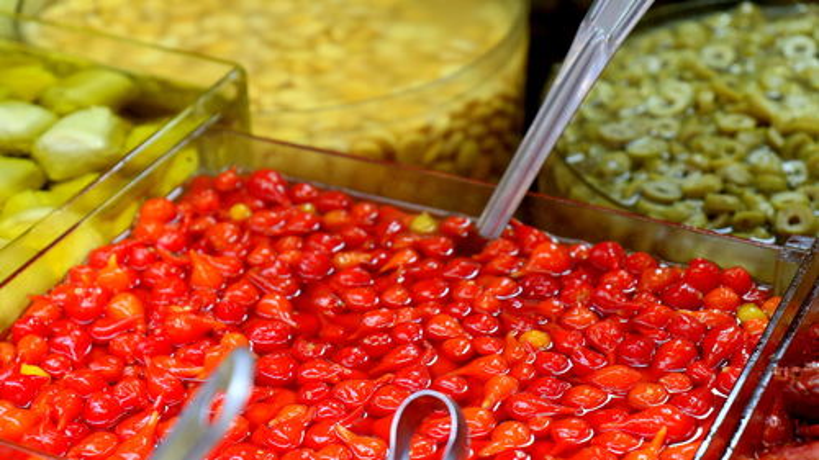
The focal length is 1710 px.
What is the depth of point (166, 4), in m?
0.918
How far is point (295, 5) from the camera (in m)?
0.921
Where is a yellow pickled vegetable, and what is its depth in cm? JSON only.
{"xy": [89, 90], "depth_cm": 76.6}
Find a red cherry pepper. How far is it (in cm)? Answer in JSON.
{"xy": [656, 423], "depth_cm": 58.3}
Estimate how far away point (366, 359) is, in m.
0.618
